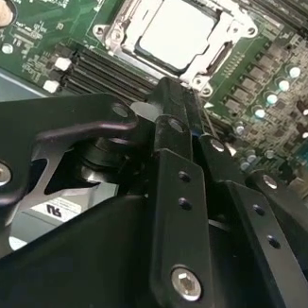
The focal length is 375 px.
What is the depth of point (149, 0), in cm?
25.4
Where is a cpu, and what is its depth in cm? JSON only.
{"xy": [177, 36], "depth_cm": 26.5}
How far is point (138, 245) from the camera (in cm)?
7.5
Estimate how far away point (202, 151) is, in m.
0.119
